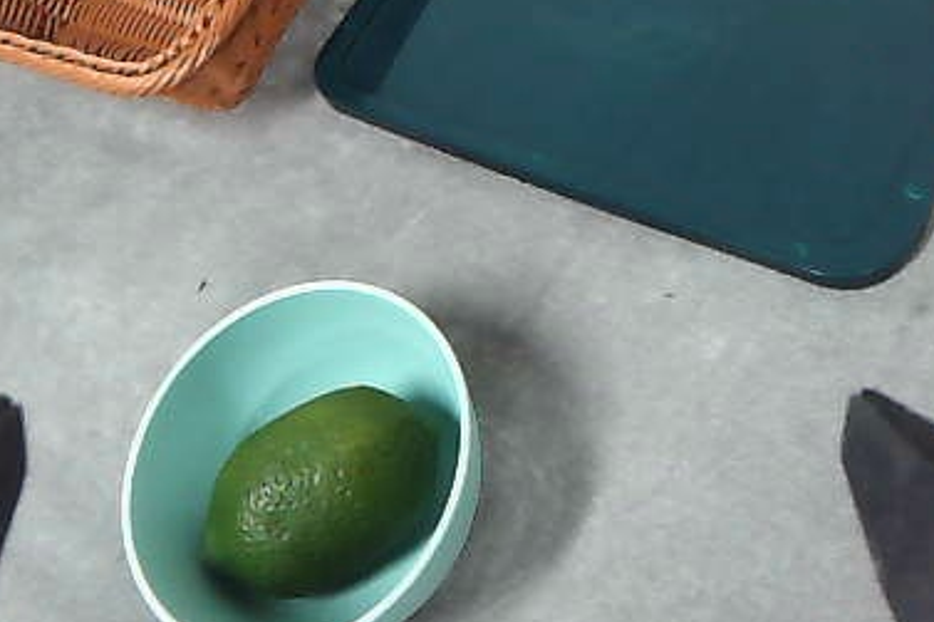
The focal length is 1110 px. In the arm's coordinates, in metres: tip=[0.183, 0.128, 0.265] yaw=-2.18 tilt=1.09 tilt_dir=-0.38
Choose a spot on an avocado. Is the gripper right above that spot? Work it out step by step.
Avocado: at (320, 494)
Where the gripper would land: below the picture
Gap right in the picture ≈ -0.117 m
Gap up in the picture ≈ 0.078 m
Picture right, in the arm's axes = (cos(yaw), sin(yaw)) = (cos(-2.18), sin(-2.18)) = (-0.572, -0.820)
Picture up, in the arm's axes = (-sin(yaw), cos(yaw)) = (0.820, -0.572)
Move = gap right × picture right + gap up × picture up = -0.117 × (-0.572, -0.820) + 0.078 × (0.820, -0.572) = (0.131, 0.051) m
Target = tip + move = (0.183, 0.128) + (0.131, 0.051) = (0.314, 0.179) m
Distance to move = √(0.131² + 0.051²) = 0.141 m
Lined up (within 0.02 m)? 0.141 ≥ 0.02, so no
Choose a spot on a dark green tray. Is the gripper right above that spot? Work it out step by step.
Dark green tray: at (699, 53)
Where the gripper would land: below the picture
Gap right in the picture ≈ 0.015 m
Gap up in the picture ≈ 0.254 m
Picture right, in the arm's axes = (cos(yaw), sin(yaw)) = (cos(-2.18), sin(-2.18)) = (-0.572, -0.820)
Picture up, in the arm's axes = (-sin(yaw), cos(yaw)) = (0.820, -0.572)
Move = gap right × picture right + gap up × picture up = 0.015 × (-0.572, -0.820) + 0.254 × (0.820, -0.572) = (0.200, -0.158) m
Target = tip + move = (0.183, 0.128) + (0.200, -0.158) = (0.383, -0.030) m
Distance to move = √(0.200² + (-0.158)²) = 0.255 m
Lined up (within 0.02 m)? 0.255 ≥ 0.02, so no
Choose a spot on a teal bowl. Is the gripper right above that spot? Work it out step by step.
Teal bowl: at (187, 415)
Where the gripper would land: below the picture
Gap right in the picture ≈ -0.171 m
Gap up in the picture ≈ 0.115 m
Picture right, in the arm's axes = (cos(yaw), sin(yaw)) = (cos(-2.18), sin(-2.18)) = (-0.572, -0.820)
Picture up, in the arm's axes = (-sin(yaw), cos(yaw)) = (0.820, -0.572)
Move = gap right × picture right + gap up × picture up = -0.171 × (-0.572, -0.820) + 0.115 × (0.820, -0.572) = (0.192, 0.074) m
Target = tip + move = (0.183, 0.128) + (0.192, 0.074) = (0.375, 0.202) m
Distance to move = √(0.192² + 0.074²) = 0.206 m
Lined up (within 0.02 m)? 0.206 ≥ 0.02, so no
